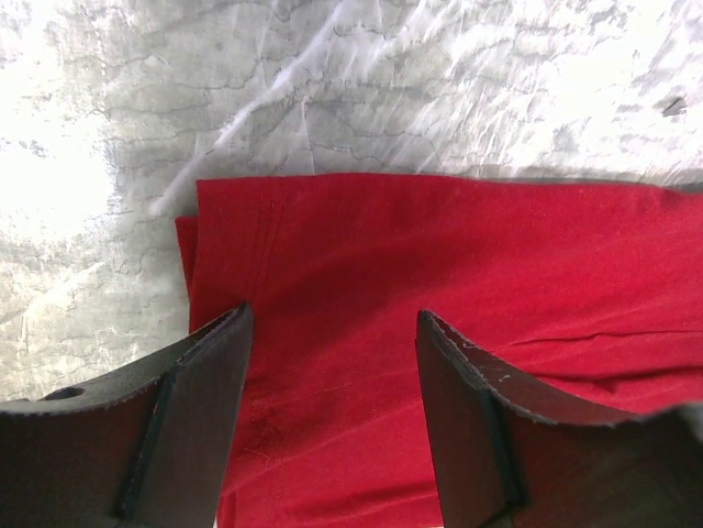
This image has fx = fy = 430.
When the spot at pixel [276, 134] and the spot at pixel [500, 244] are compared by distance to the camera, the closer is the spot at pixel [276, 134].
Looking through the camera, the spot at pixel [127, 295] is about 14cm away.
The real-world distance between the spot at pixel [378, 323] and the spot at pixel [500, 244] is approximately 6cm.
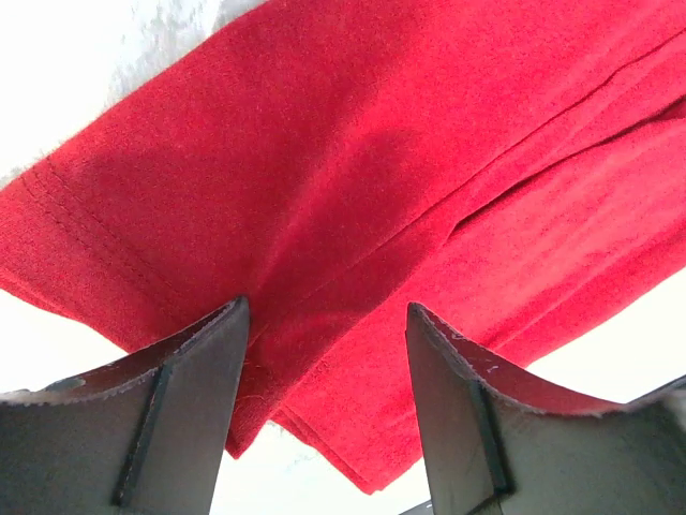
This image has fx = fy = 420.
When the spot at pixel [357, 210] and the spot at pixel [76, 142] are compared by distance to the camera, the closer is the spot at pixel [76, 142].
Looking through the camera, the spot at pixel [89, 124] is about 10cm away.
The real-world distance between the spot at pixel [315, 59] and the spot at pixel [363, 265] is approximately 8cm.
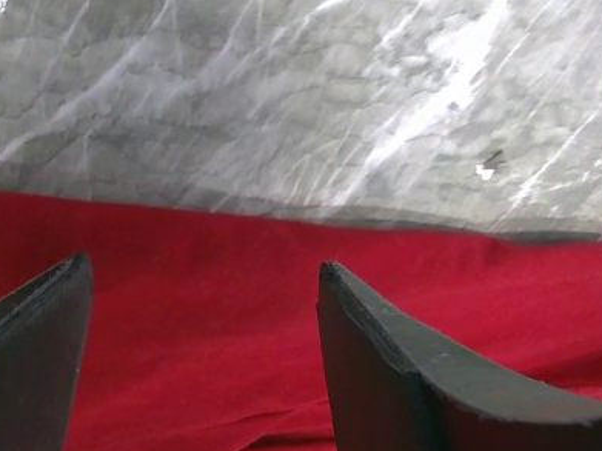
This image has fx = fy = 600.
When the spot at pixel [185, 402] and the spot at pixel [248, 53] are compared by distance to the camera, the closer is the spot at pixel [248, 53].
Looking through the camera, the spot at pixel [173, 162] is about 17cm away.
The real-world distance between the spot at pixel [248, 53] and the spot at pixel [194, 236] is approximately 6cm.
